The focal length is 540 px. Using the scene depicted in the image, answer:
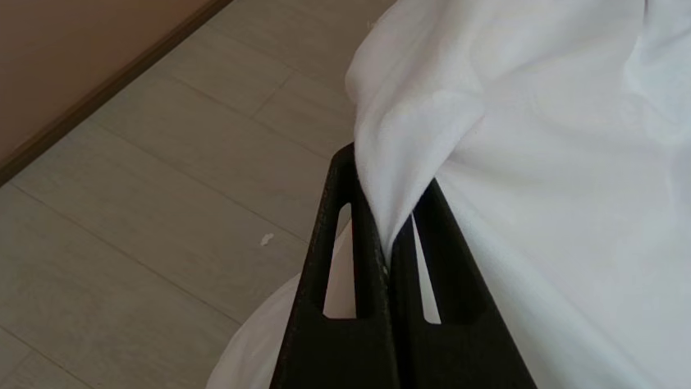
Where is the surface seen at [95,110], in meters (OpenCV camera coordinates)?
(-0.509, -0.172, 1.066)

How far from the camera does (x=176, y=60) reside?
1194 mm

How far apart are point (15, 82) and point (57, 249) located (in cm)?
28.4

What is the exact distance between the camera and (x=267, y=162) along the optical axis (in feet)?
3.551

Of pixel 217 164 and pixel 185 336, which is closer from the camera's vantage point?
pixel 185 336

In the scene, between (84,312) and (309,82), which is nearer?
(84,312)

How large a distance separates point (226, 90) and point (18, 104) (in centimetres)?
41.9

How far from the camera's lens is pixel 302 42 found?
4.317 feet

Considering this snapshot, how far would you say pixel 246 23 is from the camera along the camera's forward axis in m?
1.313

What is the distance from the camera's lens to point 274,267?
95.2 cm

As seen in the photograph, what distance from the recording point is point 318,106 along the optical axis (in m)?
1.200

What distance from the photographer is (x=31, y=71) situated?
0.868m

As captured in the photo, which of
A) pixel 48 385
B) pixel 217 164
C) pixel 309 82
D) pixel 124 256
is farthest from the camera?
pixel 309 82

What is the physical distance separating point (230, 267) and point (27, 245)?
0.343 metres

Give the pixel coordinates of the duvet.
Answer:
[582, 124]

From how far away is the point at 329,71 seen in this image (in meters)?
1.272

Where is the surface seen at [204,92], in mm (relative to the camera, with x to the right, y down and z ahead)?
(-308, -225, 1156)

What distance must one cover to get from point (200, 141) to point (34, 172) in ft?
1.018
